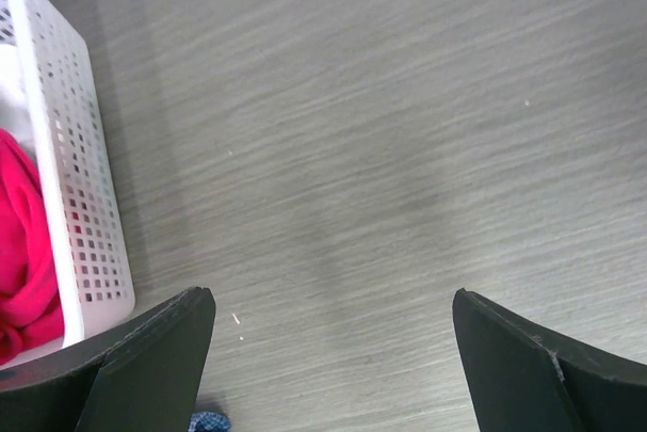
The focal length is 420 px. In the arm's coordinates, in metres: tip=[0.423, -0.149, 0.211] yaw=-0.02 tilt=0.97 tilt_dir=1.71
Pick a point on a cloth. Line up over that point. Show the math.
Cloth: at (32, 321)
Going straight down, the gripper lands at: (390, 289)
Error right in the picture ≈ -0.295 m
Error up in the picture ≈ -0.027 m
Picture right, in the arm's axes = (cos(yaw), sin(yaw)) = (cos(-0.02), sin(-0.02)) = (1.000, -0.020)
Picture up, in the arm's axes = (-sin(yaw), cos(yaw)) = (0.020, 1.000)
Move = error right · picture right + error up · picture up = -0.295 · (1.000, -0.020) + (-0.027) · (0.020, 1.000) = (-0.296, -0.021) m
New position = tip + move = (0.423, -0.149) + (-0.296, -0.021) = (0.127, -0.170) m
Length of the move = √((-0.296)² + (-0.021)²) = 0.297 m
Already lined up (within 0.02 m)? 0.297 ≥ 0.02, so no
